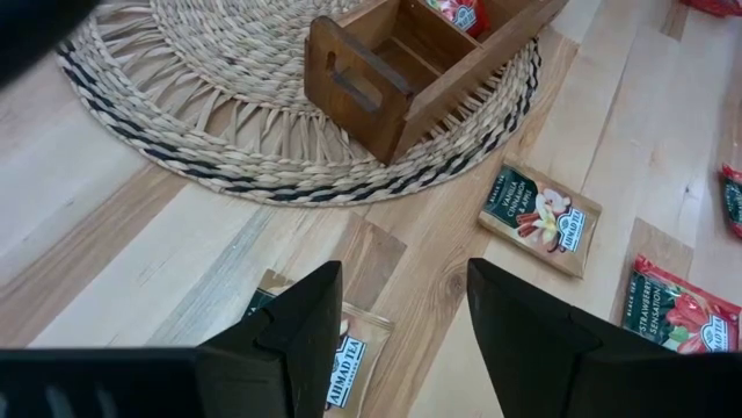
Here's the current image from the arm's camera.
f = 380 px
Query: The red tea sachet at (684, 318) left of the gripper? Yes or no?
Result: no
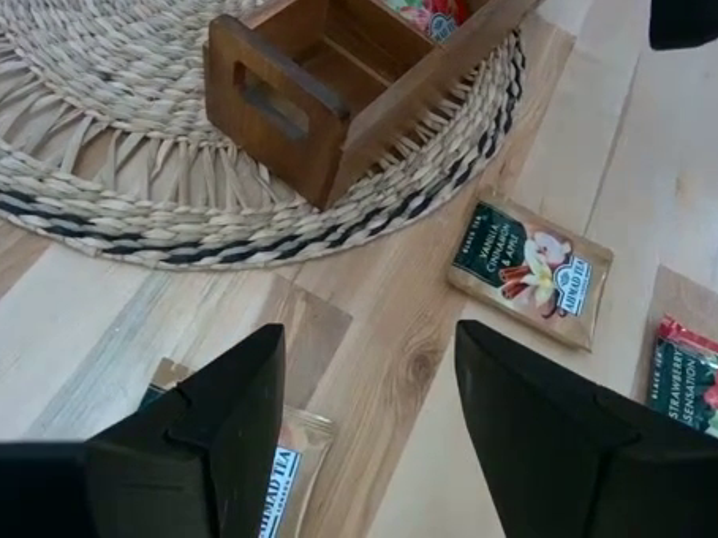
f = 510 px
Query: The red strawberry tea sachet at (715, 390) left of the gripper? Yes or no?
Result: no
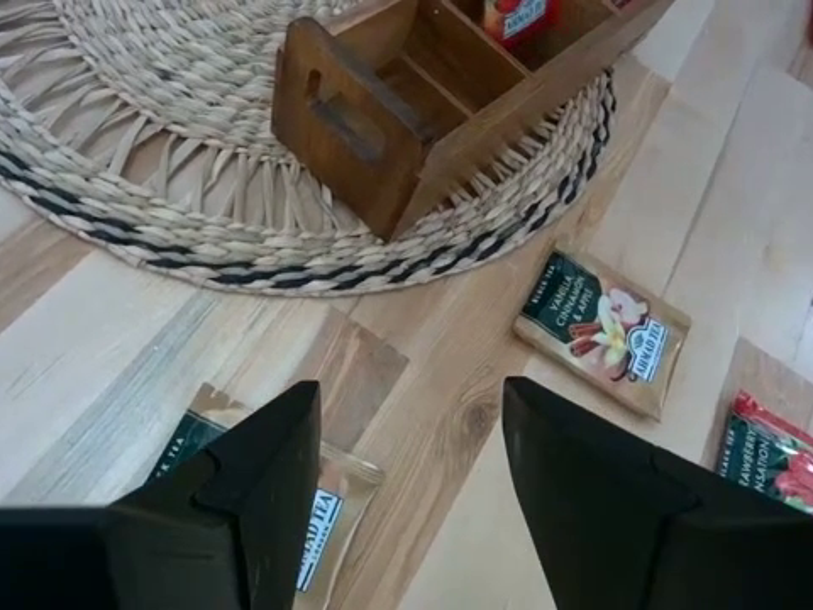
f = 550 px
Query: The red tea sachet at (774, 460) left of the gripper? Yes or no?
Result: no
